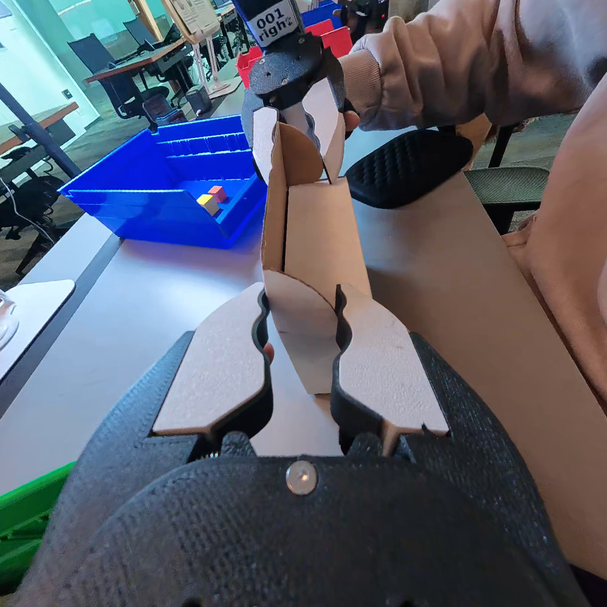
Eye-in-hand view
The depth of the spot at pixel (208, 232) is 35 centimetres.
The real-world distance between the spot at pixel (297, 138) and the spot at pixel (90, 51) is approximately 403 centimetres.
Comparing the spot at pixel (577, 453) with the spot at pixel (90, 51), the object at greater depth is the spot at pixel (90, 51).
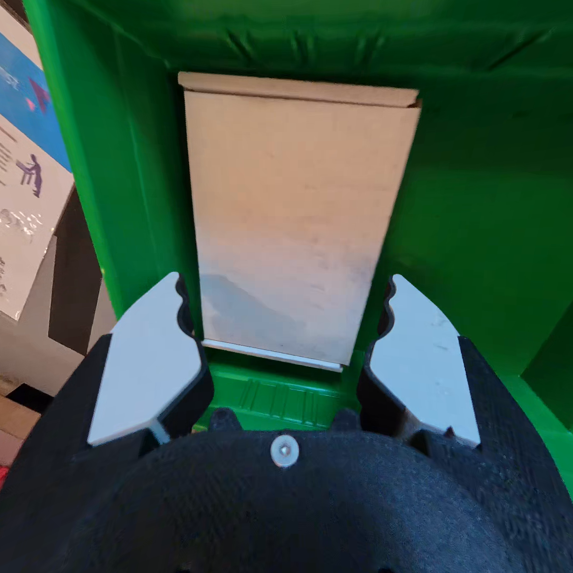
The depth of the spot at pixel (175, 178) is 13 centimetres.
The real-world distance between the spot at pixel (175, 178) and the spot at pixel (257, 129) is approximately 5 centimetres.
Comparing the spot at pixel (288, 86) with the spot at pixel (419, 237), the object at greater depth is the spot at pixel (419, 237).
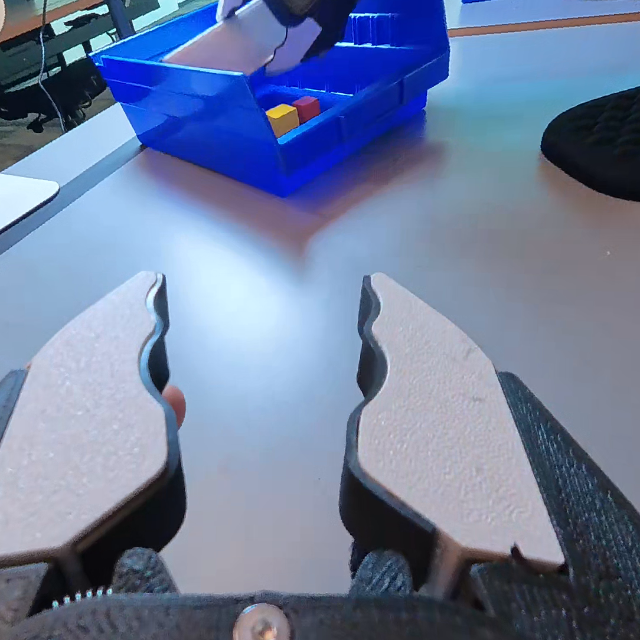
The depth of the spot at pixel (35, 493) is 6 centimetres.
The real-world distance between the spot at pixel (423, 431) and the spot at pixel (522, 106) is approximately 44 centimetres.
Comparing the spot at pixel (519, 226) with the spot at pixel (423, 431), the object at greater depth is the spot at pixel (519, 226).
